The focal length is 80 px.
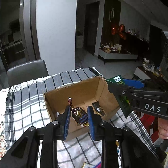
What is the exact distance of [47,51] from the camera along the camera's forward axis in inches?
43.00

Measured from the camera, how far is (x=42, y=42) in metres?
0.961

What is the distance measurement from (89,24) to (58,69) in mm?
2361

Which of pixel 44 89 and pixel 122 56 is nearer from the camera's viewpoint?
pixel 44 89

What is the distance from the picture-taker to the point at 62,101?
29.8 cm

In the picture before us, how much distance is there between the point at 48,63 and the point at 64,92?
1172 mm

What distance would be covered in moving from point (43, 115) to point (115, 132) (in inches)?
14.11

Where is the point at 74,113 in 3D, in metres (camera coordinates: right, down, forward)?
(-0.013, 0.045, 0.113)

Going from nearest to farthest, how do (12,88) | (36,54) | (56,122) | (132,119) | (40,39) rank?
(56,122) < (132,119) < (12,88) < (40,39) < (36,54)

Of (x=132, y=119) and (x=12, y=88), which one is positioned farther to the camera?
(x=12, y=88)

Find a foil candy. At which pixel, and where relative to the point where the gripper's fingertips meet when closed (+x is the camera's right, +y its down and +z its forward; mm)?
[79,115], offset (2, 7, -16)

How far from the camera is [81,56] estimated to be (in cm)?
265.3

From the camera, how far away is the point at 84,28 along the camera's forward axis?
110.39 inches

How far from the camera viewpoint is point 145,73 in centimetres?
147.2

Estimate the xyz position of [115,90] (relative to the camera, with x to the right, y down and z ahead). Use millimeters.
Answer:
(56, 11, 134)

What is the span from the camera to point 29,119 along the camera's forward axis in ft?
0.952

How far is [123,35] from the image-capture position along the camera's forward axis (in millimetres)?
1951

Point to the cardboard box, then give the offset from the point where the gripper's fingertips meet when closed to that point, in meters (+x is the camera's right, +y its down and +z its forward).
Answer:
(66,94), offset (-0.054, -0.002, 0.159)

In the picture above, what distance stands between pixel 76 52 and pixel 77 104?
284.7cm
